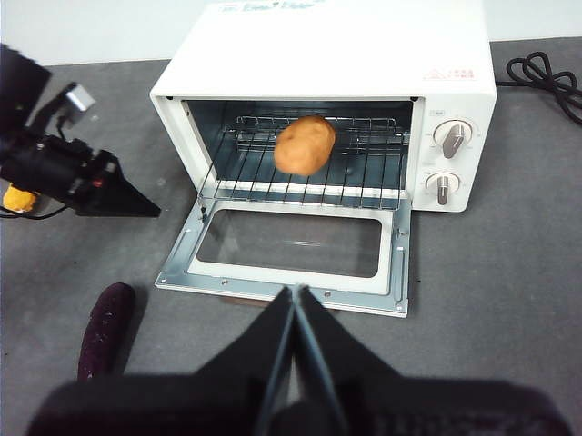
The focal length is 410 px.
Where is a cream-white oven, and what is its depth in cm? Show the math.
Location: (346, 54)
Endpoints: (180, 158), (480, 158)
Apparent size = 480 - 180 = 300 px
Actual size ~ 36.0 cm
Depth = focal length * actual size / apparent size = 410 * 36.0 / 300 = 49.2 cm
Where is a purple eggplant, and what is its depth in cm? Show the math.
Location: (105, 331)
Endpoints: (87, 327), (125, 339)
Apparent size = sqrt((125 - 87)**2 + (339 - 327)**2) = 40 px
Actual size ~ 4.4 cm
Depth = focal length * actual size / apparent size = 410 * 4.4 / 40 = 45.1 cm
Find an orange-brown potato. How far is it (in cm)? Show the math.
Location: (305, 144)
Endpoints: (297, 175), (311, 116)
Apparent size = sqrt((311 - 297)**2 + (175 - 116)**2) = 61 px
Actual size ~ 7.4 cm
Depth = focal length * actual size / apparent size = 410 * 7.4 / 61 = 49.7 cm
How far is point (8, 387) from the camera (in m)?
0.474
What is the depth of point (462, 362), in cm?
43.5
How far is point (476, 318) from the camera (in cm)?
46.2
